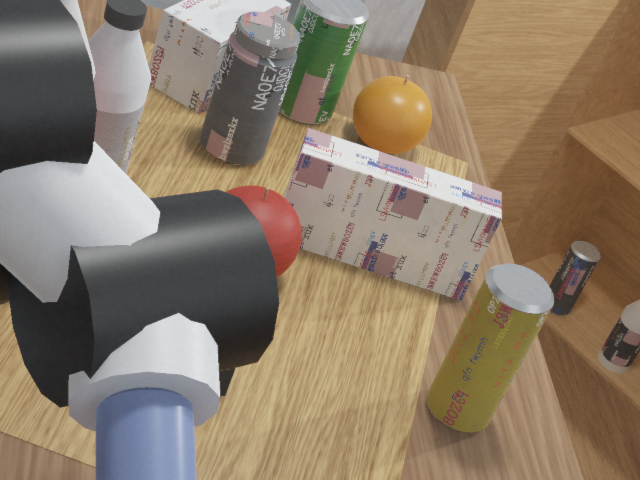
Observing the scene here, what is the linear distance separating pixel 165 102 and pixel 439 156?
0.279 m

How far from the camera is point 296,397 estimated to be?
3.258 feet

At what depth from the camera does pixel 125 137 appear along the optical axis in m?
1.030

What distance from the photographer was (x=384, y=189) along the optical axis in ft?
3.583

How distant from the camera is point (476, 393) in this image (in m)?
0.989

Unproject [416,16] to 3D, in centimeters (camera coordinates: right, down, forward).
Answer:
(18.6, -43.1, 255.7)

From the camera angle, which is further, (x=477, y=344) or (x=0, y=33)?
(x=477, y=344)

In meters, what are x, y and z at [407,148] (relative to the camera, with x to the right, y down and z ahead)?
(0.084, -0.088, 1.277)

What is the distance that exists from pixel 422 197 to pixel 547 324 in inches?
48.85

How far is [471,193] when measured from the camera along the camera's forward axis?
3.645 feet

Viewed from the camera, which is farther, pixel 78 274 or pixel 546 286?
pixel 546 286

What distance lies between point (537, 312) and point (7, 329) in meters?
0.381

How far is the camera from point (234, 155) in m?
1.192

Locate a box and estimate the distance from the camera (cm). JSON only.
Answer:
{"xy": [391, 214], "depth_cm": 110.5}

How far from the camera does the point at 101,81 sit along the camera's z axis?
992mm

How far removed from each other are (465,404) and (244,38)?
0.369m

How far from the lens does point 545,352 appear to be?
7.288 feet
